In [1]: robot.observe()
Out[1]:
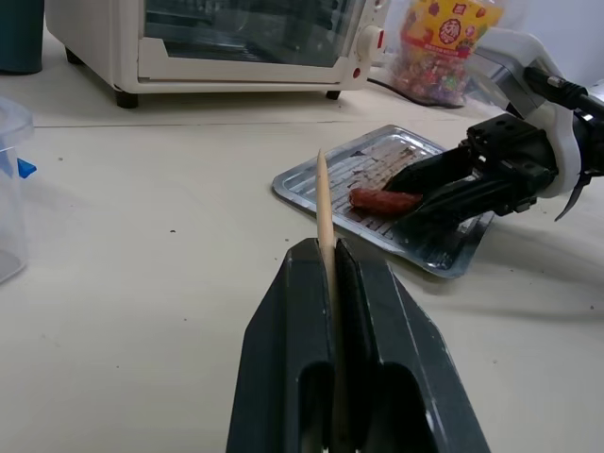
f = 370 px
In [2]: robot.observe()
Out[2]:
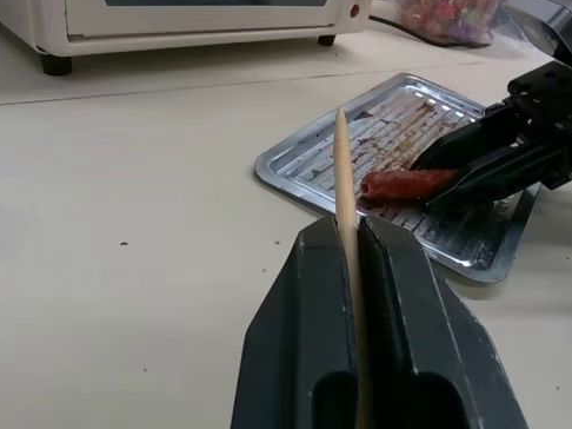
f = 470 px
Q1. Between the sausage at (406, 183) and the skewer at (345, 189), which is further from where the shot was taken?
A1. The sausage is farther.

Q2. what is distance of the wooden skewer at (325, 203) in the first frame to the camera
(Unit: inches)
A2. I'd say 4.6 inches.

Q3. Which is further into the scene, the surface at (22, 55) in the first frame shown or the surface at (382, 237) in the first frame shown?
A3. The surface at (22, 55) in the first frame shown is further.

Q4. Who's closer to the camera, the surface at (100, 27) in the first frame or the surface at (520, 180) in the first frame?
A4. The surface at (520, 180) in the first frame is closer.

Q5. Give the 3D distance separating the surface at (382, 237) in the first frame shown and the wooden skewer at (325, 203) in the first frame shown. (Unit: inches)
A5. I get 5.1 inches.

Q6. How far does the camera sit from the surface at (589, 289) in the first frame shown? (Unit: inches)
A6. Around 10.2 inches.

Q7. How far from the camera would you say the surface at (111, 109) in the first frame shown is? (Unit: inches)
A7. Estimated at 12.6 inches.

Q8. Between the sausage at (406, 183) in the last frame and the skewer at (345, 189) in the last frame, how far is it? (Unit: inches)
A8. They're about 5.6 inches apart.

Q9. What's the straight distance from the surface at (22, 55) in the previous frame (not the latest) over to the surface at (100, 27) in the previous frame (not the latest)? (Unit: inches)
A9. roughly 3.3 inches

